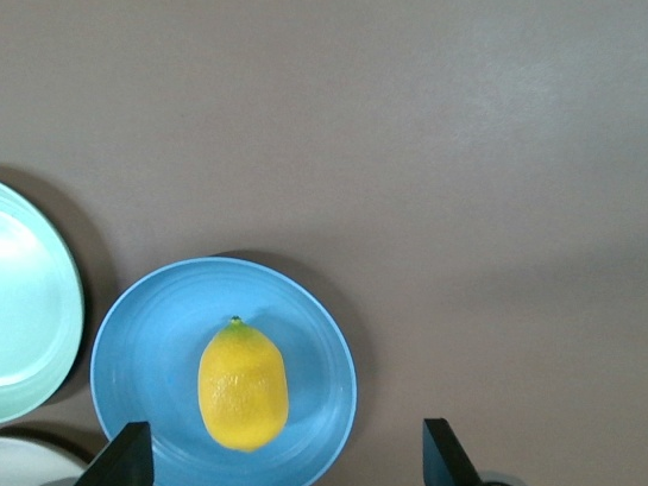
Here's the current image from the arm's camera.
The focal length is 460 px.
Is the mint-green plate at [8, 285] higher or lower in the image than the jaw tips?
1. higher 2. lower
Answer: 1
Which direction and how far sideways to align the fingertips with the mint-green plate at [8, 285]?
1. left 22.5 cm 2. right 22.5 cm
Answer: 1
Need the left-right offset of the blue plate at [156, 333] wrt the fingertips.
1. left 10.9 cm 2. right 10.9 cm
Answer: 1
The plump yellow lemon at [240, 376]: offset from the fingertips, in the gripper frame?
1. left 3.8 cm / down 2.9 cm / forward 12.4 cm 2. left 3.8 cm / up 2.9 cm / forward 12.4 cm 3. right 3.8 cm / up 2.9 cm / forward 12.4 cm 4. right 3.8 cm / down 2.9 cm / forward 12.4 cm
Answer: 1
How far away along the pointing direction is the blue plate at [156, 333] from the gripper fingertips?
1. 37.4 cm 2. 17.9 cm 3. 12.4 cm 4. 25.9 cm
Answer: 2
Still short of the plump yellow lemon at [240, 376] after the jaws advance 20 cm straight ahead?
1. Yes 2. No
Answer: 2
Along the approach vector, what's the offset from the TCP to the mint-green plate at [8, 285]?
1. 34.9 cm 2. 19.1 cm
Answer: 2
